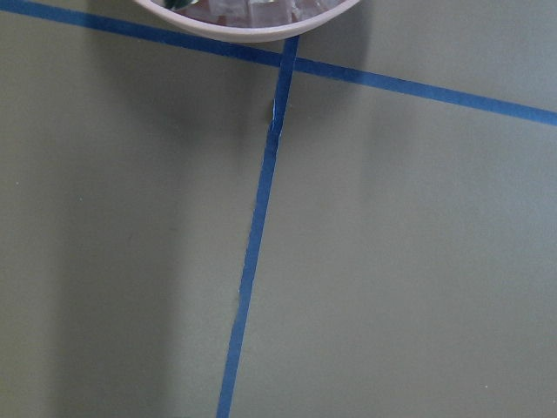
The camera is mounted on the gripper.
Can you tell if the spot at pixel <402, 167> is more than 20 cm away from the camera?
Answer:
yes
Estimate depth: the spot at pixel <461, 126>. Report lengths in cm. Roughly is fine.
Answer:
32 cm
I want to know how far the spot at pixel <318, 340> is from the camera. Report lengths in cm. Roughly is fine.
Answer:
32 cm
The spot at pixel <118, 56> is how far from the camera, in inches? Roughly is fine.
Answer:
11 in
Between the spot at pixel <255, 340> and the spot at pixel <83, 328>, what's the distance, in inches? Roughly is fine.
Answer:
5 in
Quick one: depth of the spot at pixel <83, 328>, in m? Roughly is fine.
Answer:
0.31 m
